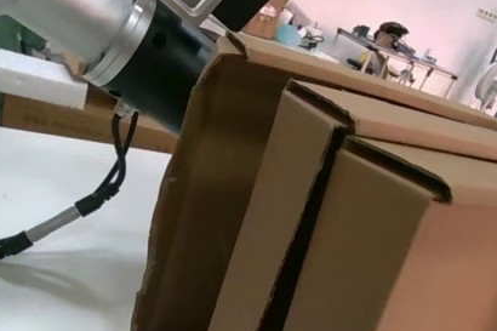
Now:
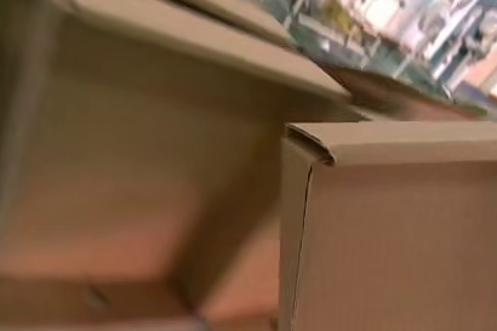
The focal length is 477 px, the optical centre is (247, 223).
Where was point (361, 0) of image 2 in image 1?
[410, 81]
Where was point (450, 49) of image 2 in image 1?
out of view
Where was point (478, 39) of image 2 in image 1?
out of view
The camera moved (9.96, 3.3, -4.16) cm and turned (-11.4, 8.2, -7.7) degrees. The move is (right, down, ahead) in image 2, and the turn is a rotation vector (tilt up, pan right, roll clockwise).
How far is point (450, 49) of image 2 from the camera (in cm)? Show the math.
Match in image 1: out of view, so can't triangulate
Depth ≈ 610.2 cm
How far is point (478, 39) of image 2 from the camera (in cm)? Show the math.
Match in image 1: out of view, so can't triangulate
Depth ≈ 587.6 cm
